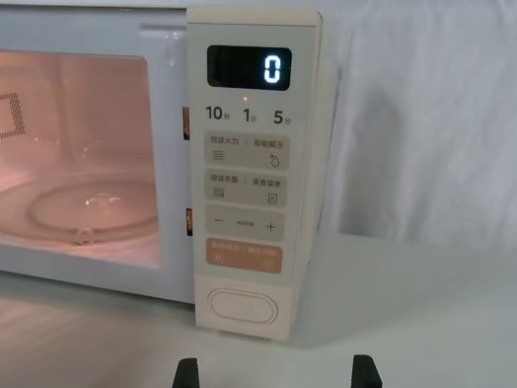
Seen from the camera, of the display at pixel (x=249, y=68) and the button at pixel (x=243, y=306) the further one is the button.
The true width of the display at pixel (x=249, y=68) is 2.4 cm.
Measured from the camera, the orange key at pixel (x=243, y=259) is 29.5 cm away.
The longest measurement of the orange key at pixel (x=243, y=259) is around 5.9 cm.
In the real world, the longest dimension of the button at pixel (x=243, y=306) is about 5.6 cm.
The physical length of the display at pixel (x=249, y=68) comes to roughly 5.2 cm.
